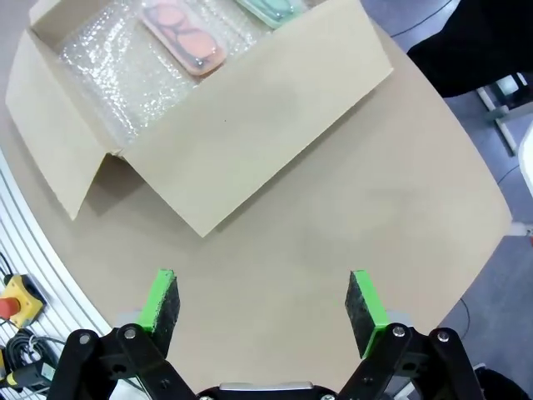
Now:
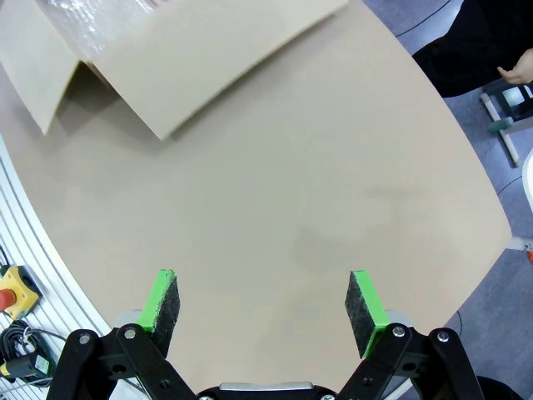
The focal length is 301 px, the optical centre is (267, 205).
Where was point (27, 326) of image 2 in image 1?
[32, 334]
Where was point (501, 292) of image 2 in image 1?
[507, 281]
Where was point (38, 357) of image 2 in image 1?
[44, 364]
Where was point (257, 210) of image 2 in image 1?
[254, 204]
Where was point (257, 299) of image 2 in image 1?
[258, 293]
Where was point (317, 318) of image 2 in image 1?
[320, 310]
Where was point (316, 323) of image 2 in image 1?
[318, 315]
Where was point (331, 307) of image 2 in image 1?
[332, 298]
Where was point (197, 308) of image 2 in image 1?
[199, 305]
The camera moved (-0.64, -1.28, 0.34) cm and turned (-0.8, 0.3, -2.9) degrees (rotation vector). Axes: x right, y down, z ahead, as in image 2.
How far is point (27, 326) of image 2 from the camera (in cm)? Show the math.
In image 1: (32, 334)
Lens distortion: too large to triangulate
Depth ≈ 44.0 cm
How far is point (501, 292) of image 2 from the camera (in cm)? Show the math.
In image 1: (507, 281)
Lens distortion: too large to triangulate
Depth ≈ 138.9 cm
